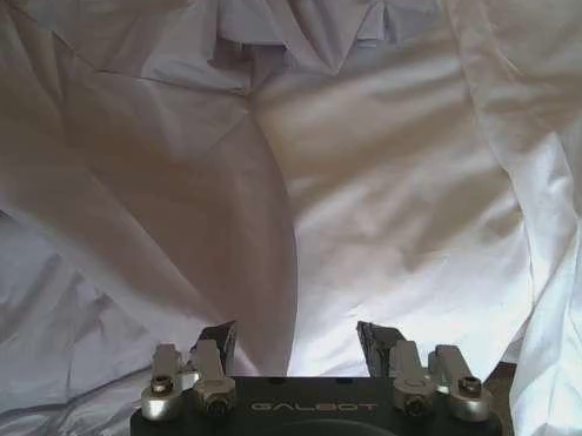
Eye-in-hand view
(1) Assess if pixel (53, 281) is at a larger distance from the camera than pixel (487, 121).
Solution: no
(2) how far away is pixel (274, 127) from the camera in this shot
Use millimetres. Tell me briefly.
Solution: Looks like 389 mm.
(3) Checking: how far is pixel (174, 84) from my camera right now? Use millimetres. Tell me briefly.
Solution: The camera is 393 mm from pixel (174, 84).
